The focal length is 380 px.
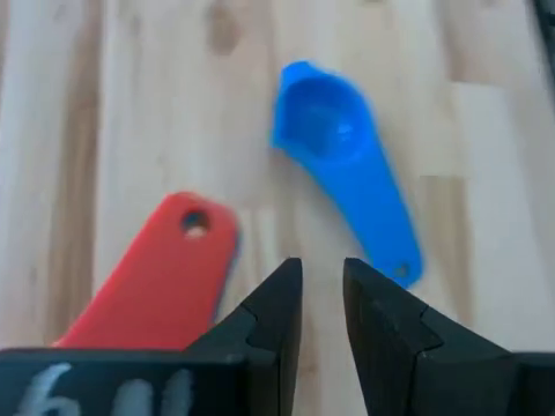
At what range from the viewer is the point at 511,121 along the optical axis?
0.855ft

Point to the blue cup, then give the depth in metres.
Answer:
(339, 156), 0.199 metres

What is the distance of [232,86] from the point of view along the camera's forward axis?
21.5 centimetres

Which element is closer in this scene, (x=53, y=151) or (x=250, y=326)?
(x=250, y=326)

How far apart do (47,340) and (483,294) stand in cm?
22.8

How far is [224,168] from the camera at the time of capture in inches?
7.90

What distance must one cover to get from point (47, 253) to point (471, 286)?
0.224 m

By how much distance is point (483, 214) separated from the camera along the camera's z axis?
23.3cm

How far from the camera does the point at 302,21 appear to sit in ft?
0.785

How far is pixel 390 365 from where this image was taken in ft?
0.226

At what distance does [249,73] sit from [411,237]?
13.2 centimetres

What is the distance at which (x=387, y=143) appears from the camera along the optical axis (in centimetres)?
23.0

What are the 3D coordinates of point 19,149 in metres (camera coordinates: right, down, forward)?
(-0.121, -0.027, 0.179)

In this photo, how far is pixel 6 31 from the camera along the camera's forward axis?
0.632ft

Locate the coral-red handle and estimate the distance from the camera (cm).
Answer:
(157, 281), 11.8 cm

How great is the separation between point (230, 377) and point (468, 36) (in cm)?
31.5

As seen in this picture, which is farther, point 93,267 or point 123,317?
point 93,267

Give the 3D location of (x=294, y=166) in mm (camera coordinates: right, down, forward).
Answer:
(10, -23, 211)
